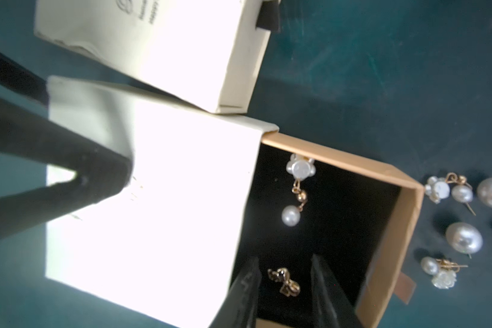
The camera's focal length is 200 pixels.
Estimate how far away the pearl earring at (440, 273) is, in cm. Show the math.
Physical span ≈ 1.5 cm
Endpoints: (437, 287), (445, 259)
Span in pixels = √((445 − 437)² + (287 − 259)²) = 29 px
Distance = focal length × physical span ÷ span in pixels = 200 × 1.5 ÷ 29 = 10.3 cm
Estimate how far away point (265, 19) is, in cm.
8.3
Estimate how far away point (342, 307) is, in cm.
6.0
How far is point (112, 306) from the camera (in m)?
0.142
